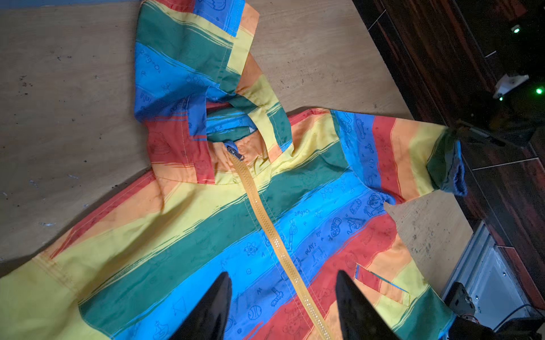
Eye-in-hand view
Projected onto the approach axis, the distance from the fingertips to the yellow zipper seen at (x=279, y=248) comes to 14.6 cm.
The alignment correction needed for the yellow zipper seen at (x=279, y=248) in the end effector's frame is 0.3 cm right and 14.0 cm down.
